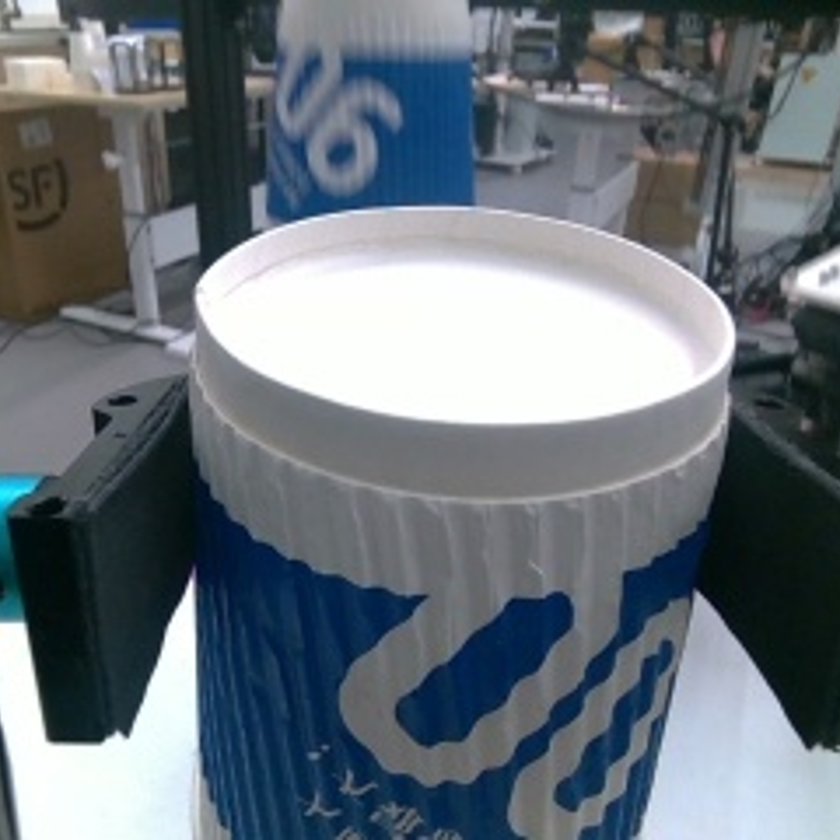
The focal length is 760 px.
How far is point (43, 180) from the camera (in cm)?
237.8
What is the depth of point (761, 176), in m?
4.77
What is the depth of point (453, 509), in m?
0.07
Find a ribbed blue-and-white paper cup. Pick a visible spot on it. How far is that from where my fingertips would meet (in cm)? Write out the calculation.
Where the fingertips would meet: pixel (432, 469), depth ~ 11.4 cm
Ribbed blue-and-white paper cup: pixel (463, 358), depth ~ 7.9 cm
Forward = object depth - fingertip depth = 7.9 - 11.4 = -3.5 cm
Right of the fingertips ~ 0.0 cm
Down from the fingertips ~ -1.4 cm
Total distance = sqrt(forward**2 + right**2 + down**2) = sqrt((-3.5)**2 + 0.0**2 + (-1.4)**2) = 3.8 cm
